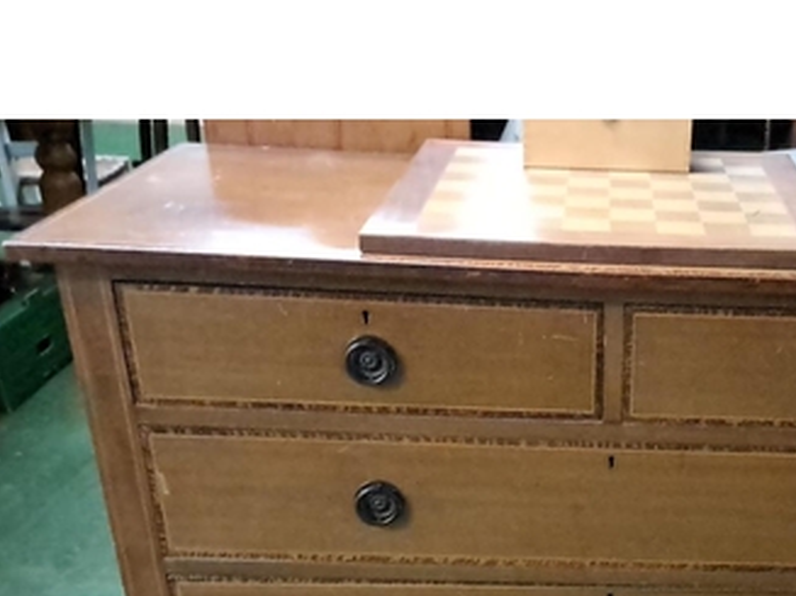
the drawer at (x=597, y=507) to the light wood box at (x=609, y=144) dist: 0.38 meters
